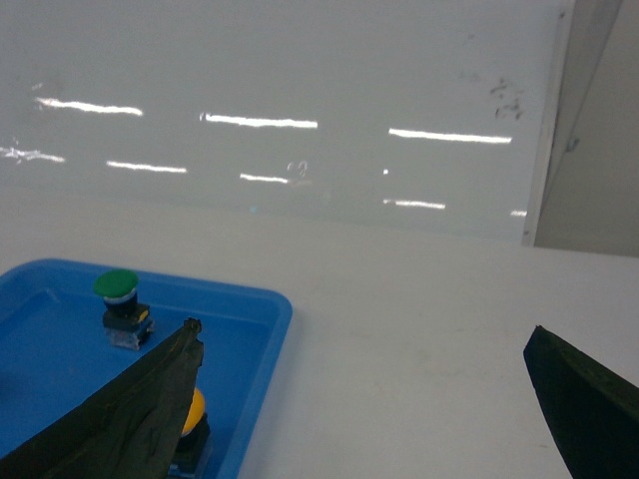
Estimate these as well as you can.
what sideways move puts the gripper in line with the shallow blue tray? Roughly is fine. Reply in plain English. Should be 11in to the left.
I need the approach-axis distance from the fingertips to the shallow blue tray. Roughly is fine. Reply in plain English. The shallow blue tray is 9in ahead.
